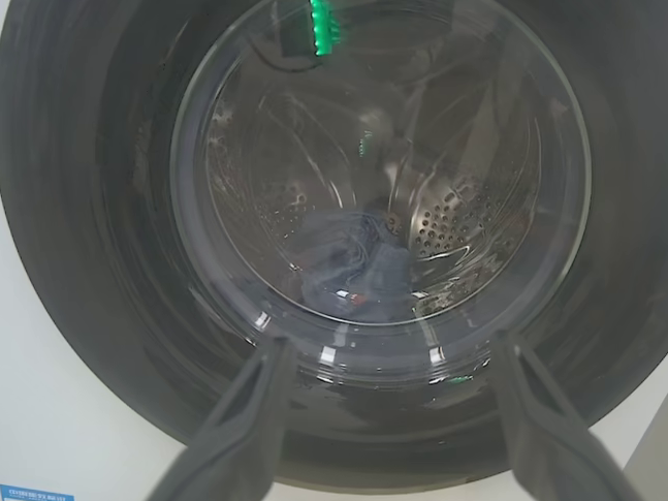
does the perforated steel drum at pixel (470,207) sit further than 10 inches away from the lens
yes

What depth would a depth sensor at the camera report for the point at (586,95)? Answer in a sentence.
The camera is 12.4 inches from the point at (586,95).

Between the point at (655,178) and the point at (116,93), how far is it? Tell me briefly.
Straight line: 13.7 inches.

